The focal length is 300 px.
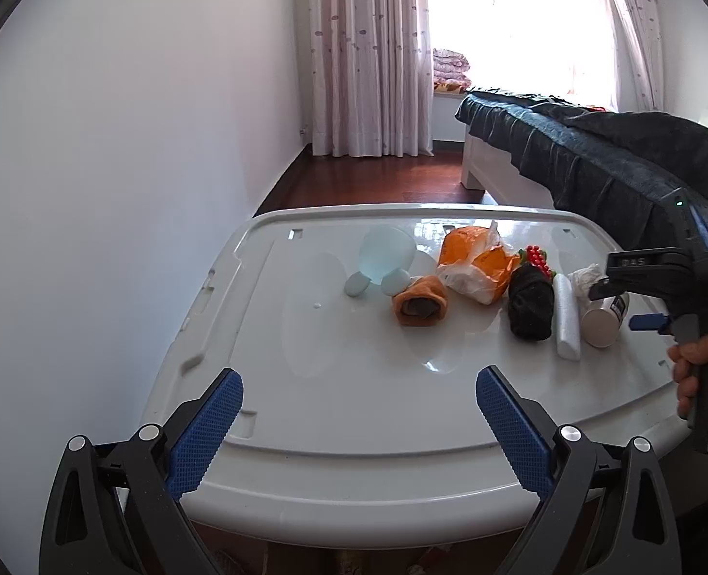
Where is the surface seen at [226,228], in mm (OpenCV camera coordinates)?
(-426, -199, 916)

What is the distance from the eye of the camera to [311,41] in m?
1.35

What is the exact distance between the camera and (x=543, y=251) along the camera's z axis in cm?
33.1

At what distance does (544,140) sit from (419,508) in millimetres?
808

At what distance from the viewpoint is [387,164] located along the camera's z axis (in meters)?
1.72

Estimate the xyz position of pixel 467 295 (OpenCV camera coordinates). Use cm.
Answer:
(11.4, 0.7, 28.4)

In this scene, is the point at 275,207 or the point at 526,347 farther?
the point at 275,207

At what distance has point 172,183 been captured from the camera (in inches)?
23.83

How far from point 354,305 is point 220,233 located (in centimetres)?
73.5

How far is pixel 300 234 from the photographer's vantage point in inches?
16.65

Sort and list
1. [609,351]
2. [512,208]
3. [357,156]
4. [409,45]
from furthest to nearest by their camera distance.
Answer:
1. [357,156]
2. [409,45]
3. [512,208]
4. [609,351]

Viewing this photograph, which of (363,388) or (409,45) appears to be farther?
(409,45)

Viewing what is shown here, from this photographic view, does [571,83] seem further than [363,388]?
Yes

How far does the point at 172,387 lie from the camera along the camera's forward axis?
0.23 m

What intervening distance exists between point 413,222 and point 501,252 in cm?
16.4

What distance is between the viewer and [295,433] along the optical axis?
0.20 metres

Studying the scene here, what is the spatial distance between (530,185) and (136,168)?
1.03m

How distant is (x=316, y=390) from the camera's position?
23.3 cm

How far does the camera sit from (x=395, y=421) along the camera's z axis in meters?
0.21

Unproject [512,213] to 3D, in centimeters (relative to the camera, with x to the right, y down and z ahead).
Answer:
(26.6, -12.5, 43.9)

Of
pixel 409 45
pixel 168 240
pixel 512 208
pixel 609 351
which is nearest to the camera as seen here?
pixel 609 351

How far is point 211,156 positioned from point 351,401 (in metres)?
0.85

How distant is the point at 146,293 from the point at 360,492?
624 mm
